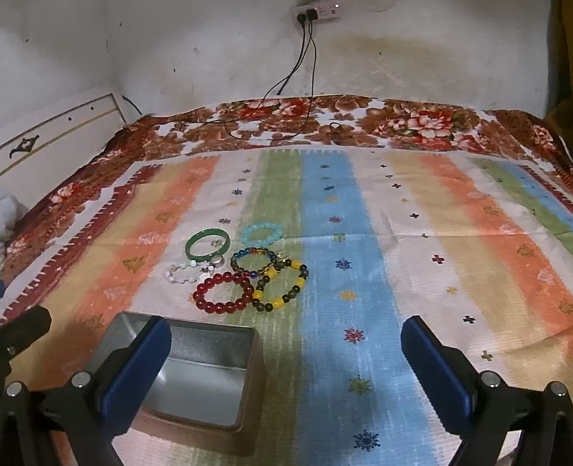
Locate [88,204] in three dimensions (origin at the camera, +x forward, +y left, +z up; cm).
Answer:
(60.6, 52.0, 7.9)

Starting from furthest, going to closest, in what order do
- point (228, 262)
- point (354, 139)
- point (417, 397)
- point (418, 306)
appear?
point (354, 139) > point (228, 262) > point (418, 306) > point (417, 397)

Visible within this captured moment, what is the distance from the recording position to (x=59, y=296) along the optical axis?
0.334 metres

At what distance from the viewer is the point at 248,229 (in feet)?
1.520

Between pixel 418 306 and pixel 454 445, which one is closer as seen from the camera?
pixel 454 445

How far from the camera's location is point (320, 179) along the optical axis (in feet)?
1.992

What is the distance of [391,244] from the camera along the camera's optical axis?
406 millimetres

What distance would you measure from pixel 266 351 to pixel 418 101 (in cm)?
115.2

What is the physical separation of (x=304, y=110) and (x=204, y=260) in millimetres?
821

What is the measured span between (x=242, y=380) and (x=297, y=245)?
0.733 feet

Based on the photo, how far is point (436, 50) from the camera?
0.864m

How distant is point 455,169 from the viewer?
636mm

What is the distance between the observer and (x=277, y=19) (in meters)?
0.891

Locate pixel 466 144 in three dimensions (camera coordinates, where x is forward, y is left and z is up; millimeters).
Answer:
(805, -628, 314)

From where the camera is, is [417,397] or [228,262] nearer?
[417,397]

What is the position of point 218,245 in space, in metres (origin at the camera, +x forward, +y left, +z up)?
(0.433, 0.106, -0.019)

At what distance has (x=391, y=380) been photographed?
0.230m

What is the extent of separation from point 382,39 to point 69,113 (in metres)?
1.294

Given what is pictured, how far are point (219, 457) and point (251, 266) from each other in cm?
25.8

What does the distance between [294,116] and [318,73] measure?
23.2 cm

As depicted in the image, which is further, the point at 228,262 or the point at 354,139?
the point at 354,139

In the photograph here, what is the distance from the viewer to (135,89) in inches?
43.39

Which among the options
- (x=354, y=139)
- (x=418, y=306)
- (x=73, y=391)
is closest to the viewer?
(x=73, y=391)
